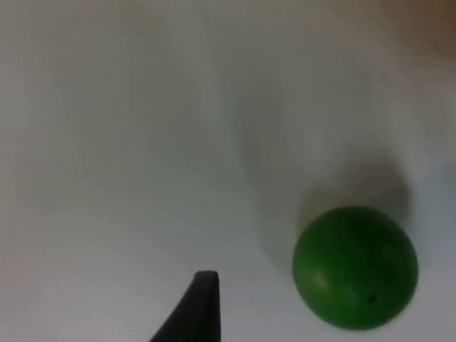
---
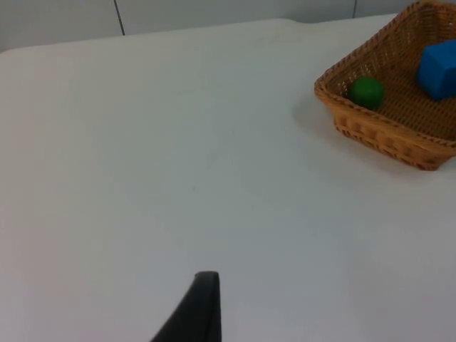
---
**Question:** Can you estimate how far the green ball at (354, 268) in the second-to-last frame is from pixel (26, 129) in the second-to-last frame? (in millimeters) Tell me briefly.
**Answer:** 130 mm

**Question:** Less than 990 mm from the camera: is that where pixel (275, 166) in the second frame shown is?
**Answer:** yes

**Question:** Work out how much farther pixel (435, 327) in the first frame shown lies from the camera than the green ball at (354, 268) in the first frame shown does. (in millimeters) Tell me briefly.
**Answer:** Close to 41 mm.

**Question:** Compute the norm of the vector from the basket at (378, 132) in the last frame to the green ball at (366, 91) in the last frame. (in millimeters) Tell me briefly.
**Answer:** 71 mm

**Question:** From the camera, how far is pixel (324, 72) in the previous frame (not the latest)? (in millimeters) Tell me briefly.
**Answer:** About 167 mm from the camera.

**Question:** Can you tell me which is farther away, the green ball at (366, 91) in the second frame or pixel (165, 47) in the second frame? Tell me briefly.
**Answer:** Pixel (165, 47) in the second frame.

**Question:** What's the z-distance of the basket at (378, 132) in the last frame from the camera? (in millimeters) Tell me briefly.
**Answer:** About 495 mm.

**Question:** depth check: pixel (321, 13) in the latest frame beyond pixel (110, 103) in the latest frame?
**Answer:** yes

